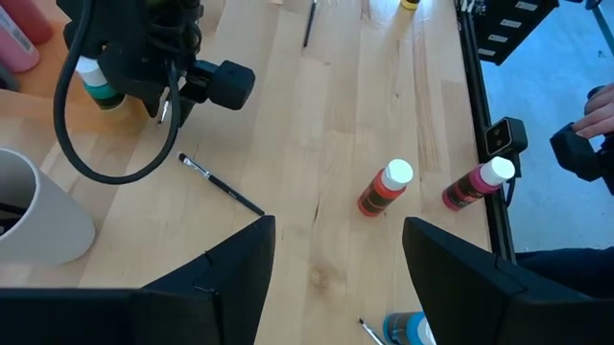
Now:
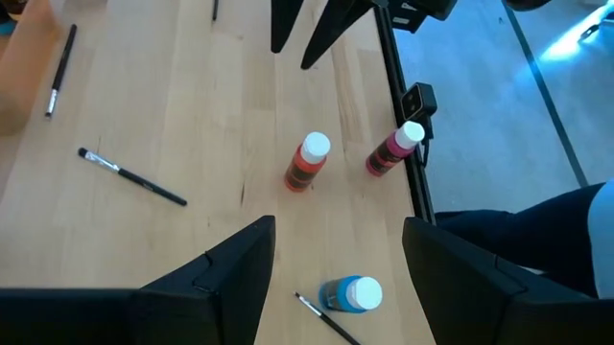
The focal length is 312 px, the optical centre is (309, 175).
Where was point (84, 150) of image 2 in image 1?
[184, 156]
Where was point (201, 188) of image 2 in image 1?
[279, 201]
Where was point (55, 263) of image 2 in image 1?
[149, 252]
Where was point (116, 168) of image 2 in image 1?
[207, 174]
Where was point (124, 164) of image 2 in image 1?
[214, 171]
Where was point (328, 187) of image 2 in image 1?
[401, 215]
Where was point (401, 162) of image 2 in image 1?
[482, 198]
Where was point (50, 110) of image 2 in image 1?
[162, 119]
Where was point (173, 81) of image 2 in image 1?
[263, 100]
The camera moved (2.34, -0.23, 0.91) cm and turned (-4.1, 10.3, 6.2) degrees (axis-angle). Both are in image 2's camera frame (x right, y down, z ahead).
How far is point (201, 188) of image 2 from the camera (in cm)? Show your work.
Same point in image 1: (279, 201)
Lens distortion: small
Without the rotation = (279, 201) rotated by (4.1, -10.3, -6.2) degrees = (223, 185)
Shift in x = 223 - 201 = 22 px
Pixels from centre = 223 - 309 = -86 px
Depth = (focal length * move right - pixels from centre * move ahead) / shift = (312 * 2.34 - (-86) * 0.91) / 22 = (730.08 - (-78.26)) / 22 = 808.34 / 22 = 36.7 cm
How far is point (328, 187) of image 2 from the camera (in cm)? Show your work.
Same point in image 1: (401, 215)
Lens distortion: small
Without the rotation = (401, 215) rotated by (4.1, -10.3, -6.2) degrees = (345, 185)
Shift in x = 345 - 328 = 17 px
Pixels from centre = 345 - 309 = 36 px
Depth = (focal length * move right - pixels from centre * move ahead) / shift = (312 * 2.34 - 36 * 0.91) / 17 = (730.08 - 32.76) / 17 = 697.32 / 17 = 41.0 cm
